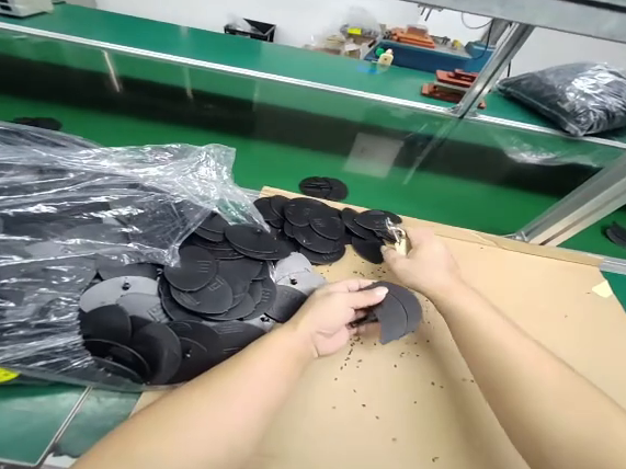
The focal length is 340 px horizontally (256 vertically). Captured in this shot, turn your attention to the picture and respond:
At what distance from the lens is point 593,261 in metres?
0.569

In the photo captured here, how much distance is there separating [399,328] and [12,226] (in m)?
0.383

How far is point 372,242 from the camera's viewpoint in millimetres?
518

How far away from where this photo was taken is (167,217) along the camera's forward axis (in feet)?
1.142

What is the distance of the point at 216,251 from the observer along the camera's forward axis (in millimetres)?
399

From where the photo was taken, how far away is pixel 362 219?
1.739 feet

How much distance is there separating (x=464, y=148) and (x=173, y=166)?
6.487 ft

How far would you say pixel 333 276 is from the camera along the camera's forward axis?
46.4 cm

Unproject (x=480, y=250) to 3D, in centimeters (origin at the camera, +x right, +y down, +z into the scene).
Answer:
(25.5, 3.1, 53.9)

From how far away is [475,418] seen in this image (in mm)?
376

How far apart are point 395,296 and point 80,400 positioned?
12.54 inches

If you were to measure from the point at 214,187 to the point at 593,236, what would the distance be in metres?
0.697

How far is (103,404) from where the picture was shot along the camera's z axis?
0.321 metres

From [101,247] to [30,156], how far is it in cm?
13.0

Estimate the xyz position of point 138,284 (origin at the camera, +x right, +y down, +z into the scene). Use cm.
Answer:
(-17.5, 6.5, 34.9)

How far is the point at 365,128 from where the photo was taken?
1616 mm

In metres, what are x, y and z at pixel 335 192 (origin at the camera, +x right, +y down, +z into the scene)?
(0.039, -0.098, 0.598)
